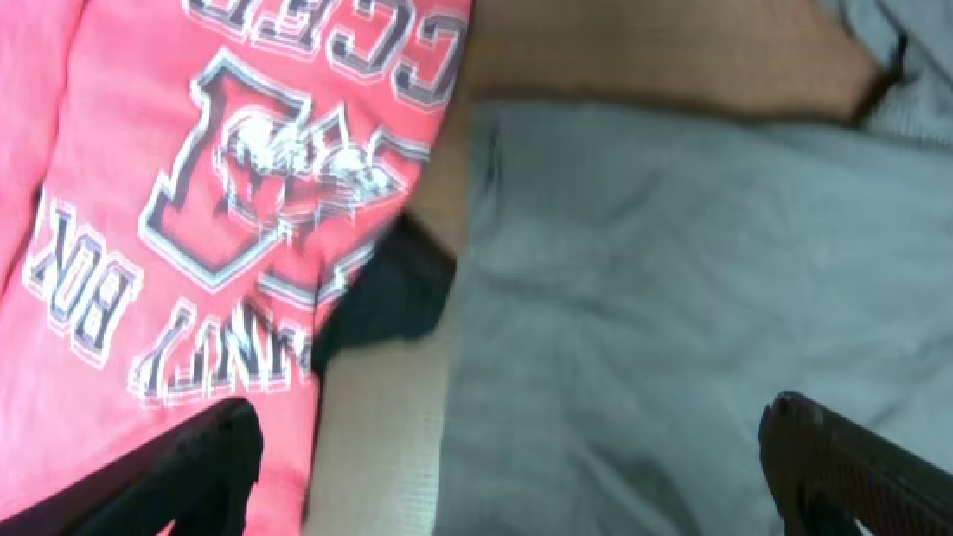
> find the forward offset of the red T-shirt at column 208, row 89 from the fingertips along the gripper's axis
19.9 centimetres
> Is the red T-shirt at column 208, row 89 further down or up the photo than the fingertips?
Up
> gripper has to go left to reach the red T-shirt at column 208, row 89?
Yes
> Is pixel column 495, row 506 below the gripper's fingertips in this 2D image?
Yes
